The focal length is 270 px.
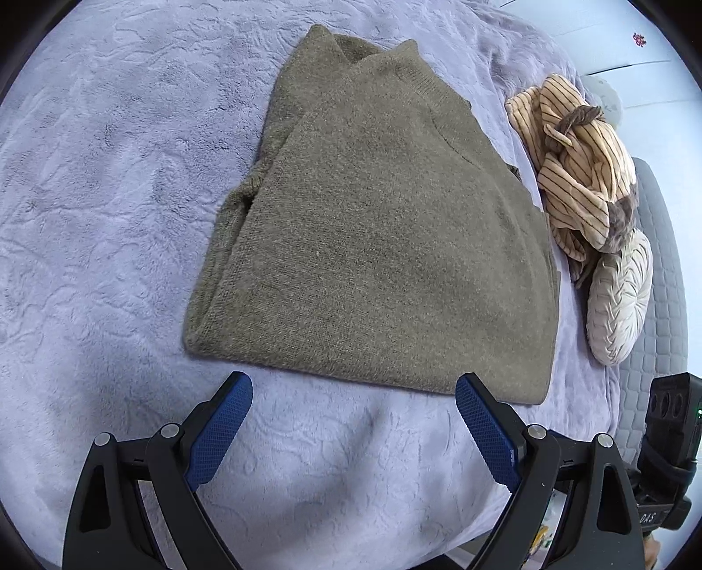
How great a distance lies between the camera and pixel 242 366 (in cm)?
11.3

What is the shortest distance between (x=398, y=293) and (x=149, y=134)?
0.535ft

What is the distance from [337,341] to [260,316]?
0.128 feet

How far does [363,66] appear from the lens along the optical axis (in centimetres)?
12.4

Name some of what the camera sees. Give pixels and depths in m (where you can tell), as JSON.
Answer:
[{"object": "round cream pleated cushion", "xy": [619, 298]}, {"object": "crumpled cream striped garment", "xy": [579, 167]}, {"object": "olive-brown knitted sweater", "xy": [377, 228], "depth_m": 0.142}, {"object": "lilac fleece blanket", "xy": [109, 197]}]

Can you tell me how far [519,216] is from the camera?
28.1 cm

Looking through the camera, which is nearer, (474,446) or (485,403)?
(485,403)

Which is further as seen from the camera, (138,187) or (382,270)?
(382,270)

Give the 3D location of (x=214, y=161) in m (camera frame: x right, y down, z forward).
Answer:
(-0.068, -0.067, 0.108)

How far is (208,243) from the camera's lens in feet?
0.355

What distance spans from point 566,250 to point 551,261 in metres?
0.167

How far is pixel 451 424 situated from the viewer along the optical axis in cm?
19.4

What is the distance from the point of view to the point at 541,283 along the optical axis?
11.80 inches

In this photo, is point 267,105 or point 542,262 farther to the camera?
point 542,262

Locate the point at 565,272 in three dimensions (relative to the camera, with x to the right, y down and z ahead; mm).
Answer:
(452, -53, 436)

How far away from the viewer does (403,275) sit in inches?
6.06

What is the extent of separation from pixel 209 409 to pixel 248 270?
0.183 ft

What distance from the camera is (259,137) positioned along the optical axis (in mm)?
122
